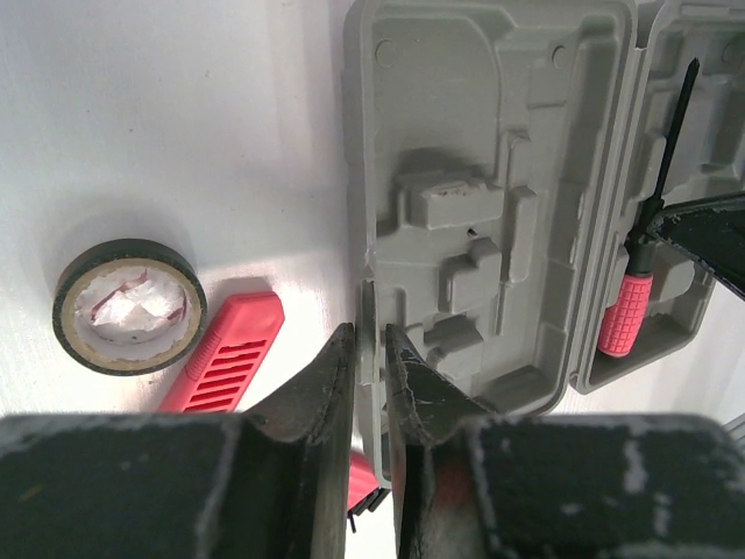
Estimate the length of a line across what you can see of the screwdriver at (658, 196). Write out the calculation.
True size ≈ 15.8 cm
Edges: (613, 355), (698, 59)
Size in the image = √((698 - 613)² + (355 - 59)²) = 308 px
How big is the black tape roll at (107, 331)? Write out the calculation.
True size ≈ 4.3 cm
Edges: (129, 239), (129, 375)
Size in the image = 375 - 239 = 136 px
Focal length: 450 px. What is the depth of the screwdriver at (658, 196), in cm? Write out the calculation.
Distance = focal length · true size / size in the image = 450 · 15.8 / 308 = 23.1 cm
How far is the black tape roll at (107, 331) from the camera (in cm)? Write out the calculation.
Distance = focal length · true size / size in the image = 450 · 4.3 / 136 = 14.2 cm
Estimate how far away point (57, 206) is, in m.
0.127
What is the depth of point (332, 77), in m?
0.149
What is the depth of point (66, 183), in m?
0.126
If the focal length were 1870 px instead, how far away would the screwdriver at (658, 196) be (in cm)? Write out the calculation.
Distance = focal length · true size / size in the image = 1870 · 15.8 / 308 = 95.9 cm
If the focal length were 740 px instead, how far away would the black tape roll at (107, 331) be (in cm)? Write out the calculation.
Distance = focal length · true size / size in the image = 740 · 4.3 / 136 = 23.4 cm
